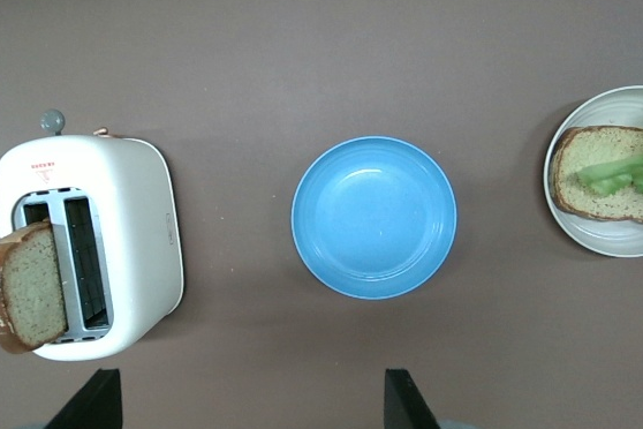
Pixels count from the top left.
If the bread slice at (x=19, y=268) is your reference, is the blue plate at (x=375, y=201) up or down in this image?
up
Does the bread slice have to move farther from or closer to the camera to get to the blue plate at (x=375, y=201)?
farther
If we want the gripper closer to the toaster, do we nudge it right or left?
left
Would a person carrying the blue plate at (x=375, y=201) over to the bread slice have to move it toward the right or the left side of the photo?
left
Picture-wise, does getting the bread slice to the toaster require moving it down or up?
up
